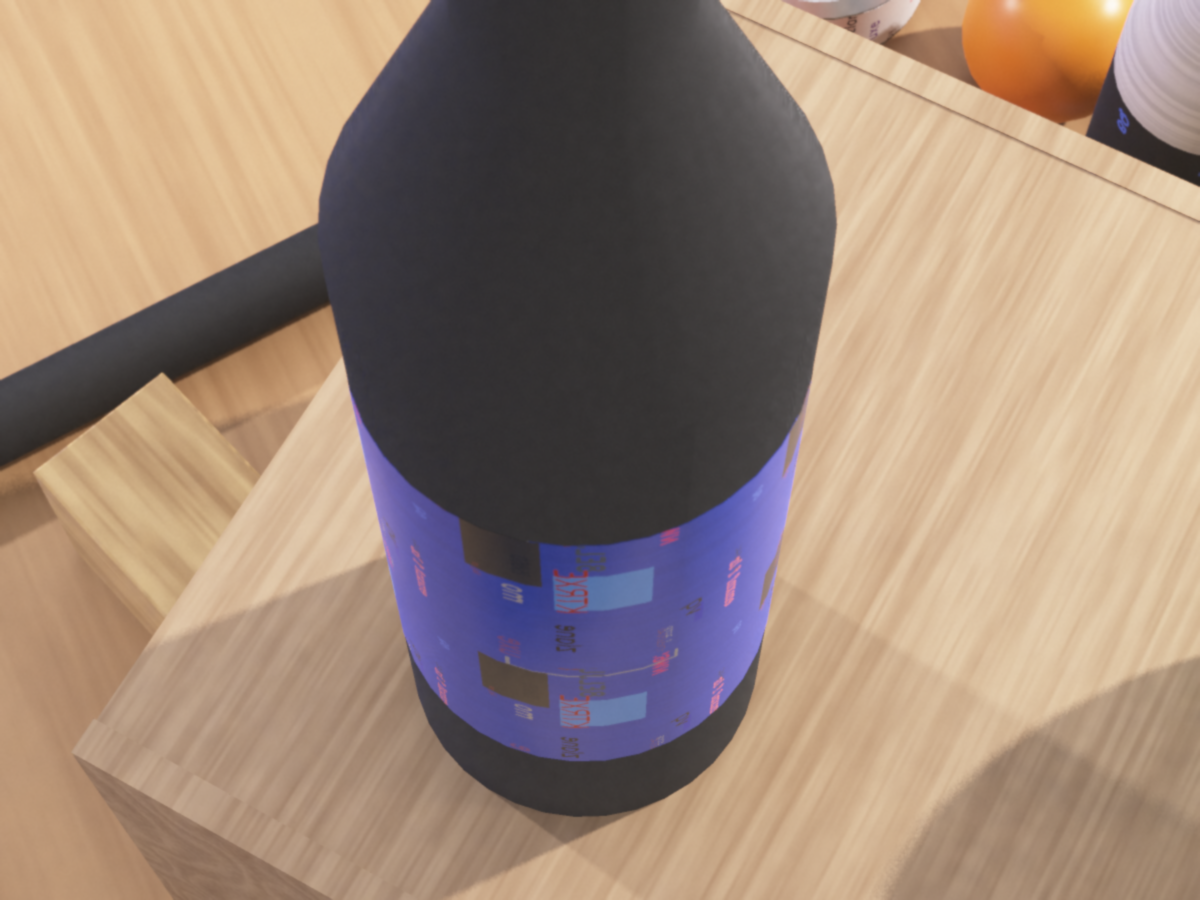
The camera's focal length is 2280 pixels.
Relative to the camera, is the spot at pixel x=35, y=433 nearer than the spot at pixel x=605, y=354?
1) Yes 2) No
2) No
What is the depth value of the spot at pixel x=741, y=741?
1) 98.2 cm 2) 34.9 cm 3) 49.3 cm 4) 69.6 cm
3) 49.3 cm
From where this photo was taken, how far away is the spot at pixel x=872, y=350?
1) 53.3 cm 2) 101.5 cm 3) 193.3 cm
1) 53.3 cm
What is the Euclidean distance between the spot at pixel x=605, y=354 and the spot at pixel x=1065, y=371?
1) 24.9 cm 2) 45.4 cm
1) 24.9 cm
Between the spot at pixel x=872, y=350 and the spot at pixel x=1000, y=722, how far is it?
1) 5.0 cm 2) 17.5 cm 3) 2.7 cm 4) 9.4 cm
4) 9.4 cm
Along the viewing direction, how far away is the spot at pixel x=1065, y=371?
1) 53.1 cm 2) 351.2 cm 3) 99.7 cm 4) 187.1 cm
1) 53.1 cm
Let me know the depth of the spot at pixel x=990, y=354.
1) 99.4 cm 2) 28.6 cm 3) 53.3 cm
3) 53.3 cm
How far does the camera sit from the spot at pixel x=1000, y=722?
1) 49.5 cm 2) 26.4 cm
1) 49.5 cm
